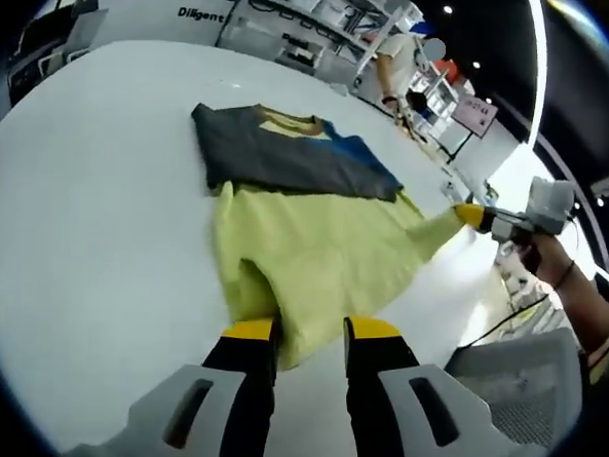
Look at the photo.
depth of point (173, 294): 0.109 m
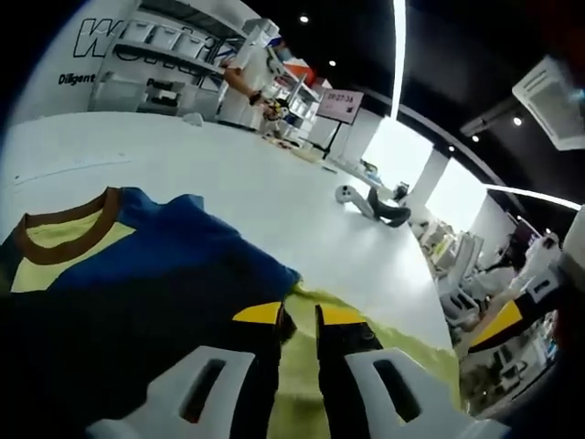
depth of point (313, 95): 3.575 m
